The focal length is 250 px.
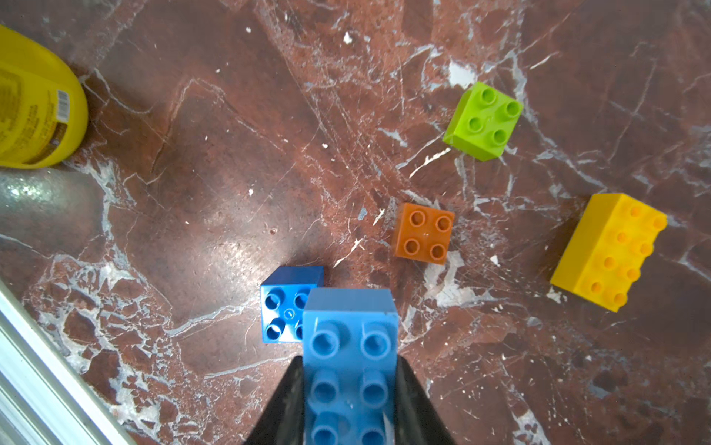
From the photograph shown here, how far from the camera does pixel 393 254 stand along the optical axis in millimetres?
170

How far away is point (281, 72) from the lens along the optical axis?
165 mm

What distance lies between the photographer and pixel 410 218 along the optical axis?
0.488 ft

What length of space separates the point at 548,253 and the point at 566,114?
0.09 m

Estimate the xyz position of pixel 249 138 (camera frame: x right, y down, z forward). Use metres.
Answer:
(-0.067, -0.054, 0.168)

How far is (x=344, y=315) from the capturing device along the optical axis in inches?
3.26

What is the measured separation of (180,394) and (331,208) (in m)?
0.17

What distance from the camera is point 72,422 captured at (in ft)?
0.60

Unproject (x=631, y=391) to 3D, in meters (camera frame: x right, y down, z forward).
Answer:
(0.209, 0.115, 0.183)

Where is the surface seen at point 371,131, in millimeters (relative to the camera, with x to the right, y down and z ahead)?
(16, -58, 168)

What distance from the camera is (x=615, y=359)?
0.18 m

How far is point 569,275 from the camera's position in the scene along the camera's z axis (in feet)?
0.54

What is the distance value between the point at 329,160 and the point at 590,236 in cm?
17.6

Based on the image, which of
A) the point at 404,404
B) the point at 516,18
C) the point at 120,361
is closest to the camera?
the point at 404,404

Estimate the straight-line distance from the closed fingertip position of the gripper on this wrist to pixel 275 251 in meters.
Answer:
0.10

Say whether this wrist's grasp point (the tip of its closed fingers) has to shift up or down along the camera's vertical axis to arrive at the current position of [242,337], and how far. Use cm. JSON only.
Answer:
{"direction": "down", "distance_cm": 2.6}

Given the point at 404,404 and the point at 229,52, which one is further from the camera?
the point at 229,52

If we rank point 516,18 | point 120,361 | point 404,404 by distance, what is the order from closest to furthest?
point 404,404, point 516,18, point 120,361

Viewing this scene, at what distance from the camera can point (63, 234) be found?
0.17 m

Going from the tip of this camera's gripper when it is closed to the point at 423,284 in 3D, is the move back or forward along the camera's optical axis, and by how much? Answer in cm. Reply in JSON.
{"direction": "forward", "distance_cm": 8.2}

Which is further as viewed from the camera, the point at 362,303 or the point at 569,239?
the point at 569,239

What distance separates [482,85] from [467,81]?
0.072 feet

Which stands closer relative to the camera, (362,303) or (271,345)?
(362,303)

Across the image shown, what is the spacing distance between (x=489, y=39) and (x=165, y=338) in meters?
0.29

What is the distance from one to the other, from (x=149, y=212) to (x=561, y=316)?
0.30 metres

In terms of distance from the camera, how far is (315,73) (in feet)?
0.54

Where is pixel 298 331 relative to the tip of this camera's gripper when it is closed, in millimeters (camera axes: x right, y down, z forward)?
(-28, 5, 44)
